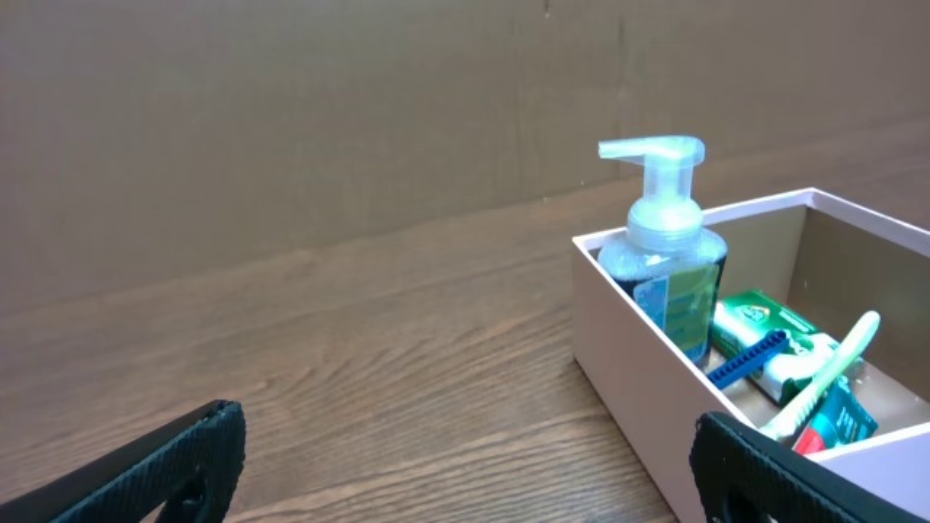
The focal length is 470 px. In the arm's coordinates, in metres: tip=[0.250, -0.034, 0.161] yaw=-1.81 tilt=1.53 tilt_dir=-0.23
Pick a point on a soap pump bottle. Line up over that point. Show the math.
Soap pump bottle: at (663, 259)
Where the gripper would land: below the picture
Offset right in the picture ≈ 0.109 m
Offset up in the picture ≈ 0.179 m
Picture right, in the arm's axes = (cos(yaw), sin(yaw)) = (cos(-1.81), sin(-1.81)) = (-0.237, -0.972)
Picture up, in the arm's axes = (-sin(yaw), cos(yaw)) = (0.972, -0.237)
Move = offset right * picture right + offset up * picture up = 0.109 * (-0.237, -0.972) + 0.179 * (0.972, -0.237) = (0.148, -0.148) m
Target = tip + move = (0.250, -0.034) + (0.148, -0.148) = (0.398, -0.182) m
Length of the move = sqrt(0.148^2 + (-0.148)^2) = 0.209 m
Lined up before the move (within 0.02 m)? 0.209 >= 0.02, so no
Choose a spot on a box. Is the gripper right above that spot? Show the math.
Box: at (834, 259)
Where the gripper would land: below the picture
Offset right in the picture ≈ 0.249 m
Offset up in the picture ≈ 0.225 m
Picture right, in the arm's axes = (cos(yaw), sin(yaw)) = (cos(-1.81), sin(-1.81)) = (-0.237, -0.972)
Picture up, in the arm's axes = (-sin(yaw), cos(yaw)) = (0.972, -0.237)
Move = offset right * picture right + offset up * picture up = 0.249 * (-0.237, -0.972) + 0.225 * (0.972, -0.237) = (0.160, -0.295) m
Target = tip + move = (0.250, -0.034) + (0.160, -0.295) = (0.410, -0.329) m
Length of the move = sqrt(0.160^2 + (-0.295)^2) = 0.336 m
Lined up (within 0.02 m)? 0.336 >= 0.02, so no
